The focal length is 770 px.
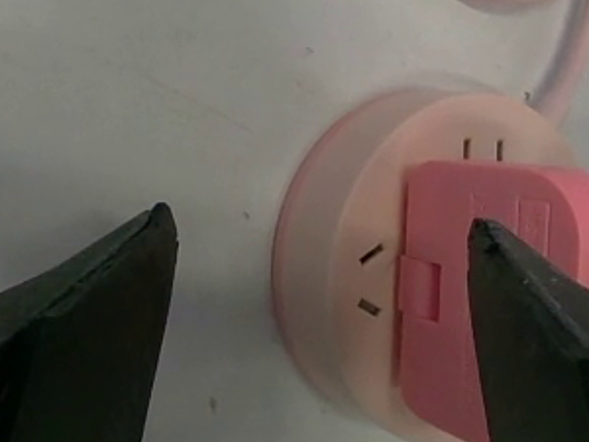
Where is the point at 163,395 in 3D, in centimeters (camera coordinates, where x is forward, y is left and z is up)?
(20.5, 3.3, -4.4)

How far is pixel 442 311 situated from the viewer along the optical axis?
179 millimetres

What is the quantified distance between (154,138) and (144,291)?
0.223 feet

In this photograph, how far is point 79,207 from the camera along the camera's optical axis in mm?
187

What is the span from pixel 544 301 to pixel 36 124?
0.126 metres

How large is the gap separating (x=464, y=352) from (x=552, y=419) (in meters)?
0.086

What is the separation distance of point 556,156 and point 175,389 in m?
0.126

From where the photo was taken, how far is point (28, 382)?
0.090 meters

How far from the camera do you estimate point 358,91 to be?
221 millimetres

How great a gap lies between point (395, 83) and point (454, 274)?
0.074 meters

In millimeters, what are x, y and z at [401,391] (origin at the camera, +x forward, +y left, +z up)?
(193, -27, -42)

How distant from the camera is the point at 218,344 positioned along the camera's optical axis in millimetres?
211

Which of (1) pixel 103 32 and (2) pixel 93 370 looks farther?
(1) pixel 103 32

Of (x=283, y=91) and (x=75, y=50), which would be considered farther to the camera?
(x=283, y=91)

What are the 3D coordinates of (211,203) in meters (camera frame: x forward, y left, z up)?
(0.203, 0.021, 0.005)

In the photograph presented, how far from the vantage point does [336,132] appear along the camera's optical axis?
215 millimetres

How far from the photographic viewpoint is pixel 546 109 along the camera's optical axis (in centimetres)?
25.9

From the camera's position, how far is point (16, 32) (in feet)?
0.569

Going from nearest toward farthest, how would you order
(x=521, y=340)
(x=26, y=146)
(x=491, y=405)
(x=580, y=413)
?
(x=580, y=413) → (x=521, y=340) → (x=491, y=405) → (x=26, y=146)

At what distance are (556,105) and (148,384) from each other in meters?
0.182

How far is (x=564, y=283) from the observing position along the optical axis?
106mm

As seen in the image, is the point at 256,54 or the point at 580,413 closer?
the point at 580,413

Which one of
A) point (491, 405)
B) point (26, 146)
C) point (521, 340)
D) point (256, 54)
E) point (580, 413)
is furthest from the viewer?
point (256, 54)
